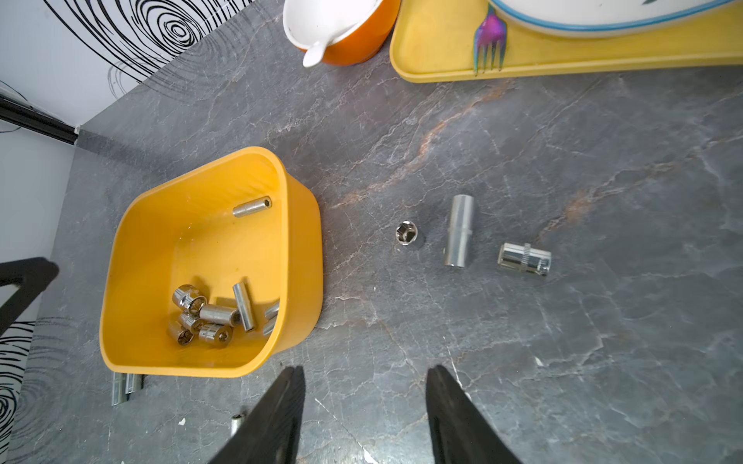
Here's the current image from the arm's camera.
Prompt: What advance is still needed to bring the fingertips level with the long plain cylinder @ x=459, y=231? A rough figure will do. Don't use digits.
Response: Ten centimetres

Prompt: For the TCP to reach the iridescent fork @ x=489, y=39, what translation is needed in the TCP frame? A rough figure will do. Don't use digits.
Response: Ten centimetres right, twelve centimetres up, nineteen centimetres forward

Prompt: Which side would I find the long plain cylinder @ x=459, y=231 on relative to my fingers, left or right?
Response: Right

